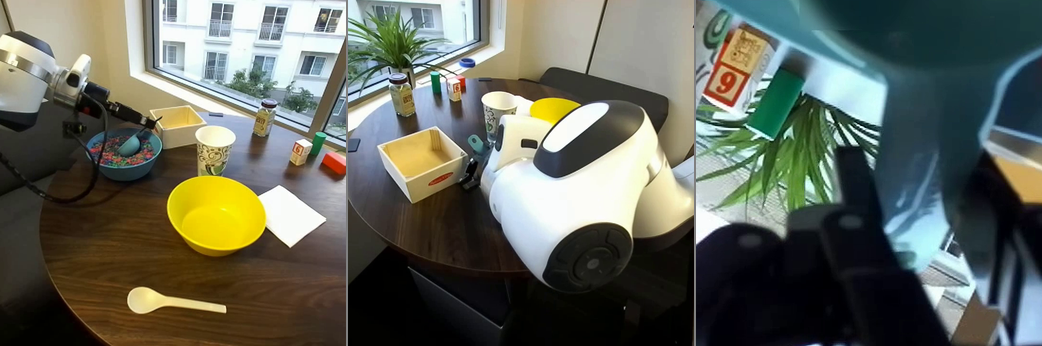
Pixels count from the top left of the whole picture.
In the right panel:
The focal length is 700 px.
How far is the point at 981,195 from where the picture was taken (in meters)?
0.15

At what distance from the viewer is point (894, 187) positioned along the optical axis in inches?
5.86

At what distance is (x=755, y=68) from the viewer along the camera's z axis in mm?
531

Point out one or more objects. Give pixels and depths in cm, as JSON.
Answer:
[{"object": "teal scoop", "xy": [930, 125], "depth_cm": 13.7}]

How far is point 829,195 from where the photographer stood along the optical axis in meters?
0.98

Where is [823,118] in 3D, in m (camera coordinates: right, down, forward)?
(-0.065, -0.077, 0.970)

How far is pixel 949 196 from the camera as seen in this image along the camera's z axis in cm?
15.2

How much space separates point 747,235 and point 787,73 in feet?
1.69

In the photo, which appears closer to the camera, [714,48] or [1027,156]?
[1027,156]

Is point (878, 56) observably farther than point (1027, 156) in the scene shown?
No

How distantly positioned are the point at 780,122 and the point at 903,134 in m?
0.49

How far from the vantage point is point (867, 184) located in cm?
14.7

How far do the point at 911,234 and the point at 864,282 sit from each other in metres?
0.06

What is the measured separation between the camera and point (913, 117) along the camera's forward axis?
13.6 cm

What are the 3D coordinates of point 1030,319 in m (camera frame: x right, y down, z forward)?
(0.027, 0.024, 0.123)

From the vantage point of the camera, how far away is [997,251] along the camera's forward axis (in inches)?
5.61
